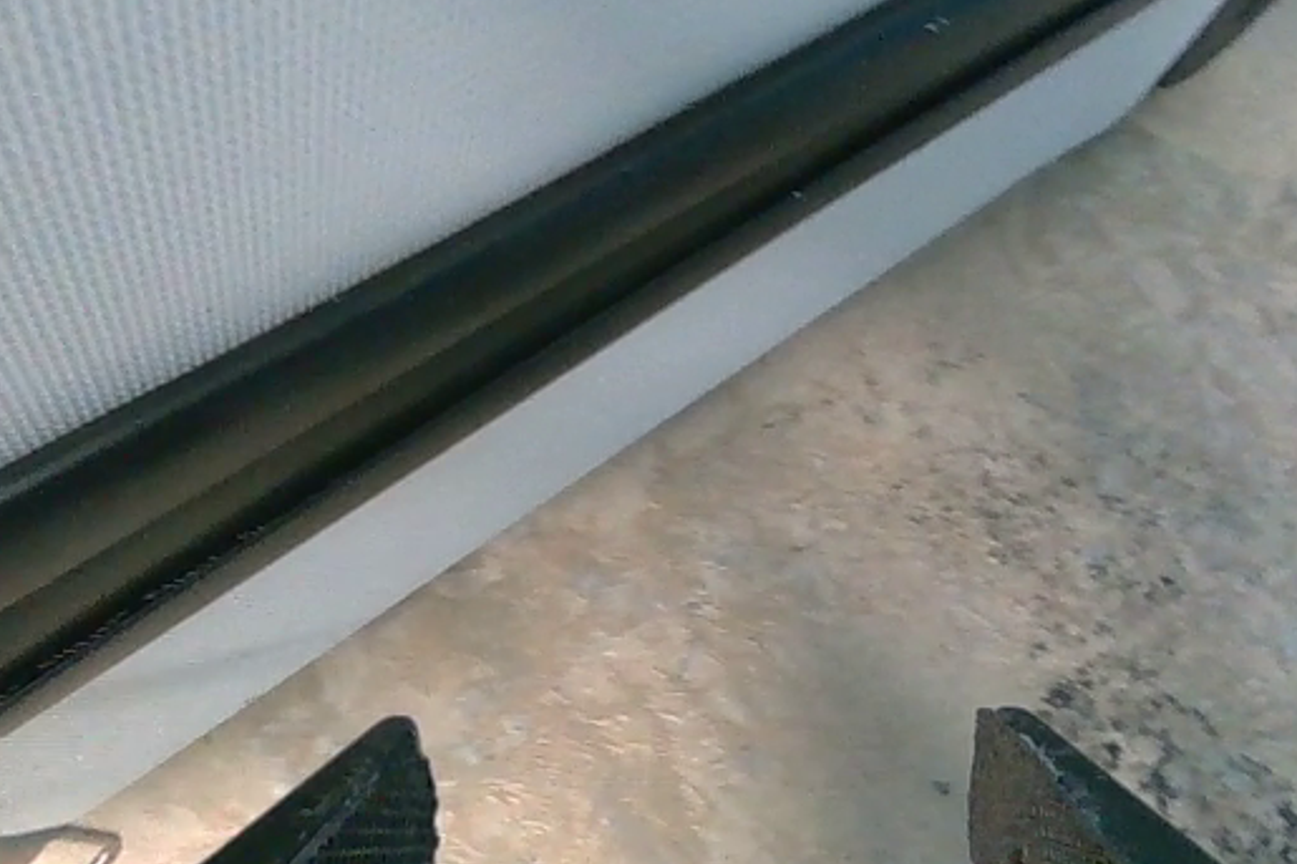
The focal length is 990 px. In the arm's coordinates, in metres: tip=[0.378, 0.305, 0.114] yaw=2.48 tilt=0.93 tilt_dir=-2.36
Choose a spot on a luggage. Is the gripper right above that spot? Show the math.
Luggage: at (263, 81)
Going straight down, the gripper lands at: (616, 823)
Offset right in the image ~ -0.039 m
Offset up in the image ~ 0.043 m
Image right, in the arm's axes = (cos(yaw), sin(yaw)) = (cos(2.48), sin(2.48)) = (-0.789, 0.614)
Image up, in the arm's axes = (-sin(yaw), cos(yaw)) = (-0.614, -0.789)
Move = offset right * image right + offset up * image up = -0.039 * (-0.789, 0.614) + 0.043 * (-0.614, -0.789) = (0.004, -0.058) m
Target = tip + move = (0.378, 0.305) + (0.004, -0.058) = (0.382, 0.247) m
Length of the move = sqrt(0.004**2 + (-0.058)**2) = 0.058 m
Lined up (within 0.02 m)? 0.058 >= 0.02, so no
